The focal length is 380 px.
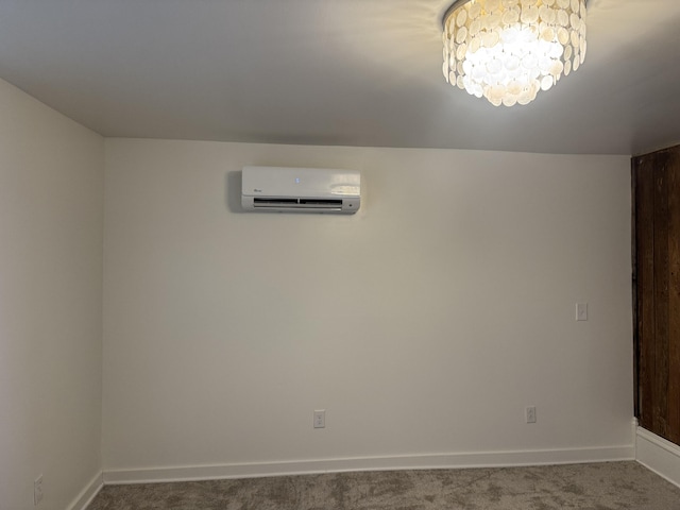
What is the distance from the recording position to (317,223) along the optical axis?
2.70 metres

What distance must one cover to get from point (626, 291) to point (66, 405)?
379 centimetres

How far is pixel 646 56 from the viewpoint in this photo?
1442 millimetres

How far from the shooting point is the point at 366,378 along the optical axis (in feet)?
8.93

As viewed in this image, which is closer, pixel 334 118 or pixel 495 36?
pixel 495 36

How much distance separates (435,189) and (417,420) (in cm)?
166

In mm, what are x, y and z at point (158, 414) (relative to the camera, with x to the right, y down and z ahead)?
(-1216, 1074, 2570)

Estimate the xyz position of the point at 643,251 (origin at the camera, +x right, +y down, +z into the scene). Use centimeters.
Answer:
(222, -3, 280)

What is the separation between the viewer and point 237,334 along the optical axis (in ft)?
8.64

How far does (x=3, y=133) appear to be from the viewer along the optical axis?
1649mm

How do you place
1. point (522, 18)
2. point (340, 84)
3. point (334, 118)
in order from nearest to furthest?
point (522, 18) → point (340, 84) → point (334, 118)

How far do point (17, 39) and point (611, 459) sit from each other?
4.13 metres

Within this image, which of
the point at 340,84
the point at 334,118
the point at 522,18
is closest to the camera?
the point at 522,18

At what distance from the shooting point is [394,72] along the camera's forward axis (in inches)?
61.9

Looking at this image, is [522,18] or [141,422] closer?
[522,18]

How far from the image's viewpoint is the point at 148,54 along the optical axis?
4.71 feet

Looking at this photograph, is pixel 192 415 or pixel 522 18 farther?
pixel 192 415

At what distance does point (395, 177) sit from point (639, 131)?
149cm

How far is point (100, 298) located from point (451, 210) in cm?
247

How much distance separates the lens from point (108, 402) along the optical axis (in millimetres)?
2533

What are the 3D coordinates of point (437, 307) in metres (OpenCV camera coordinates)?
(0.70, 0.38, 2.78)

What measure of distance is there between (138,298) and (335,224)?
4.64ft

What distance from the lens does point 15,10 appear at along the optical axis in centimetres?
117
